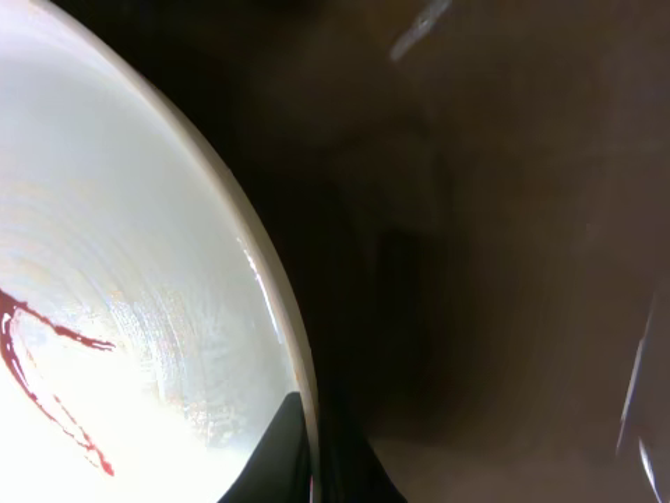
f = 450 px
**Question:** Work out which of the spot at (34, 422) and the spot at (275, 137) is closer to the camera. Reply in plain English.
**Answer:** The spot at (275, 137) is nearer the lens.

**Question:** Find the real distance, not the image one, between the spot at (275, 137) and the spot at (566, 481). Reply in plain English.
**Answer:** It's about 9.2 centimetres.

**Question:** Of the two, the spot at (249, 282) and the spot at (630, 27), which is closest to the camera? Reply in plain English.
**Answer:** The spot at (630, 27) is closer to the camera.

